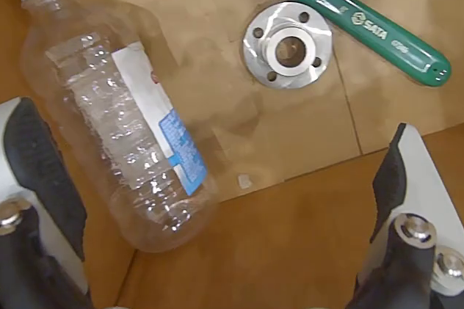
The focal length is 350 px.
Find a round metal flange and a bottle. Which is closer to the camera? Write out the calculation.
Round metal flange: at (286, 43), depth ≈ 22.6 cm
Bottle: at (84, 57), depth ≈ 17.9 cm
Compare the depths: 17.9 < 22.6
Answer: bottle
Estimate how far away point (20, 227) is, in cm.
7.4
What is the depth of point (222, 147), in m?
0.256
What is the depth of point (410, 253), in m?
0.073
